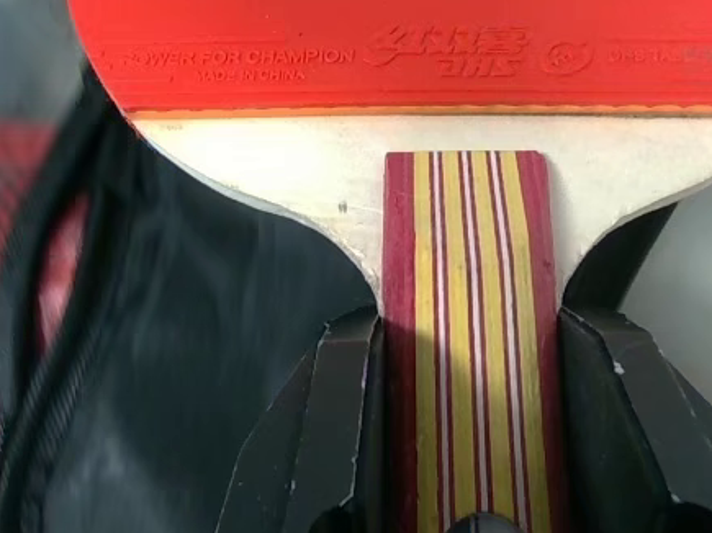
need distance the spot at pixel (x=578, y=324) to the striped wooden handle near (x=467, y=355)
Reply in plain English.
Looks like 15 millimeters.
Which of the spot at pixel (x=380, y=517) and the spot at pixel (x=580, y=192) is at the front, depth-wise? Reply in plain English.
The nearer one is the spot at pixel (x=380, y=517).
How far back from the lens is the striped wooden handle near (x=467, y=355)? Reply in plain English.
84 millimeters, roughly.
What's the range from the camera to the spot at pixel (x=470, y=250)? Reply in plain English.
89 millimeters, roughly.
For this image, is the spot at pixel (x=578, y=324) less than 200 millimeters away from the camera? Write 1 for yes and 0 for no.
1
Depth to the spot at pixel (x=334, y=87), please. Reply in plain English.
106 millimeters or so.
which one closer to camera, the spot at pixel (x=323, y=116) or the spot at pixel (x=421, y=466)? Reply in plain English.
It's the spot at pixel (x=421, y=466).
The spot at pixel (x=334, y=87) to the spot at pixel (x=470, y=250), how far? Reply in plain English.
Estimated: 38 millimeters.
